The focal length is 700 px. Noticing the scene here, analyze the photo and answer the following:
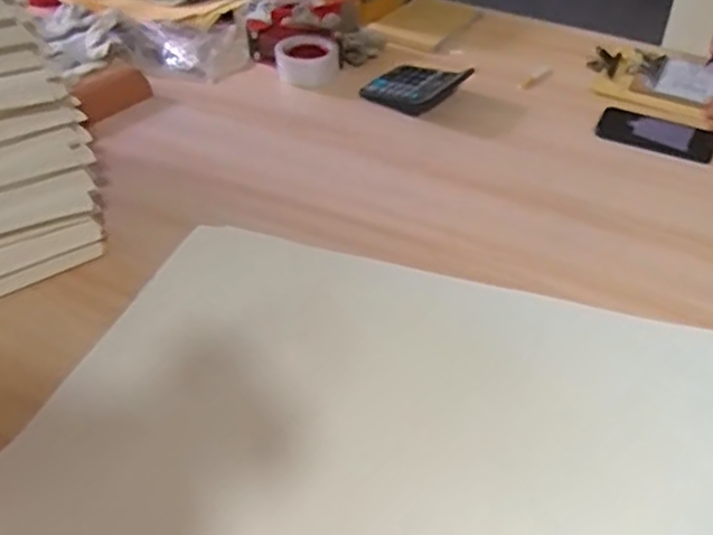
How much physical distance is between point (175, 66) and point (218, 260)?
0.61m

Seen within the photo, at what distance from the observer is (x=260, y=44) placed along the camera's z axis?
115.6 cm

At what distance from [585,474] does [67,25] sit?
1153 mm

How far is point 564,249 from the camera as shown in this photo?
2.555ft

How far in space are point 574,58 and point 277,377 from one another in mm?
840

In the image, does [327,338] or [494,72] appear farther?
[494,72]

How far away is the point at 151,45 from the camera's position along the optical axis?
118.0cm

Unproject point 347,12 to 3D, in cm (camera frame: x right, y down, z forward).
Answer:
(-1.1, -42.0, 118.3)

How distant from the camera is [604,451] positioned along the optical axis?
507 mm

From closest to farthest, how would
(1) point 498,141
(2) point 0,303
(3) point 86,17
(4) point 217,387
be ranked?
(4) point 217,387, (2) point 0,303, (1) point 498,141, (3) point 86,17

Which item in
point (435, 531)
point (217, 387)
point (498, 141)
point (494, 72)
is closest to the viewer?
point (435, 531)

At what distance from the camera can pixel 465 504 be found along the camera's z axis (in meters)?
0.50

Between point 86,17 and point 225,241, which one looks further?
point 86,17

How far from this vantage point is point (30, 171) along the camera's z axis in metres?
0.74

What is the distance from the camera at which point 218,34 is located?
3.989ft

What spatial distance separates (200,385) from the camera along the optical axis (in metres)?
0.56

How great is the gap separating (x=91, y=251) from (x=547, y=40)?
2.697 feet

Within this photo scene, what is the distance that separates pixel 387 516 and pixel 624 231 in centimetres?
47.6

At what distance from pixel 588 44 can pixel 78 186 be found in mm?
853

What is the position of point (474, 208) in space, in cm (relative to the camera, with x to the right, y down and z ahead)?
(14.5, -7.1, 84.5)

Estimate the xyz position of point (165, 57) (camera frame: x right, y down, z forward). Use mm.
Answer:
(-299, -332, 1165)

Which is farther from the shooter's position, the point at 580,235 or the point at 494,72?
the point at 494,72

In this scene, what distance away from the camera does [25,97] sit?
2.348ft
